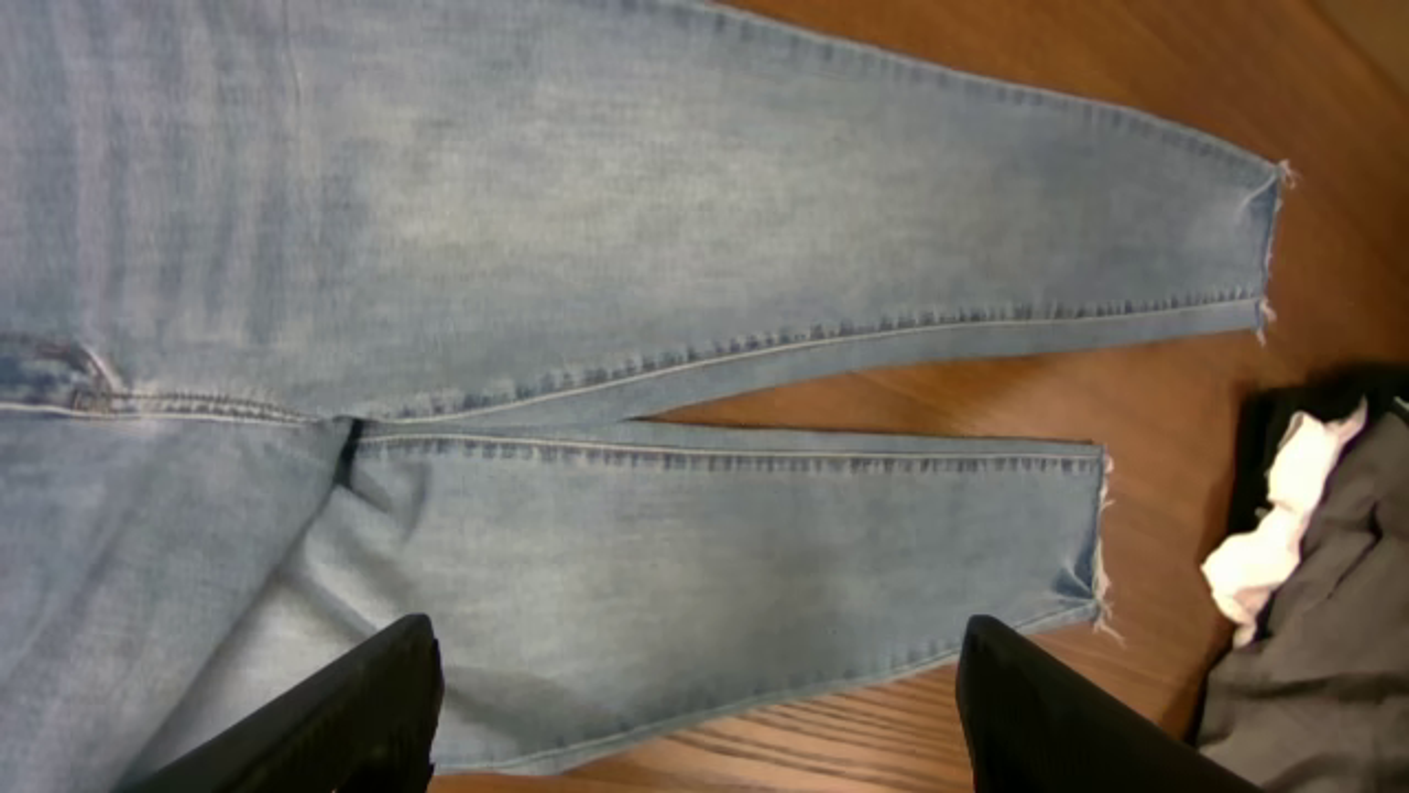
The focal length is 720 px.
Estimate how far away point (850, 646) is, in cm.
44.5
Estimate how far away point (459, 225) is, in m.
0.334
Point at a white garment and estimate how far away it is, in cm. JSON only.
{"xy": [1255, 560], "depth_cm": 54.8}
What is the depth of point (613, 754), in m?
0.399
